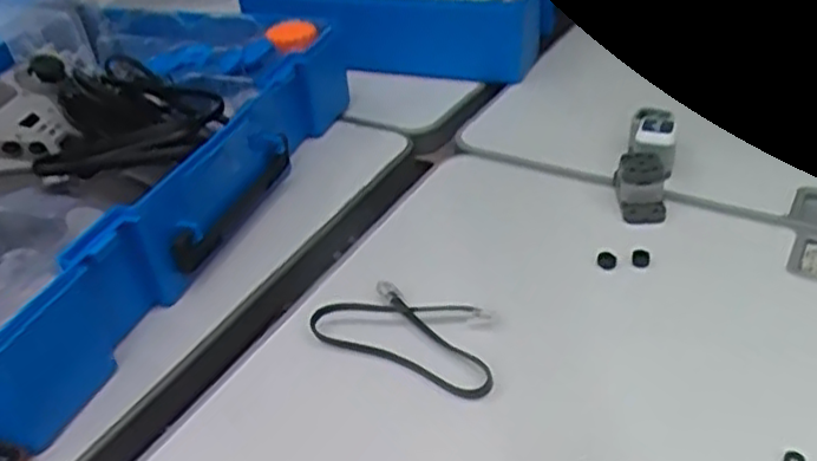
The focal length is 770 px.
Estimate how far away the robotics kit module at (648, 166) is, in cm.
47.9
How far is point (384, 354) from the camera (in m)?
0.39
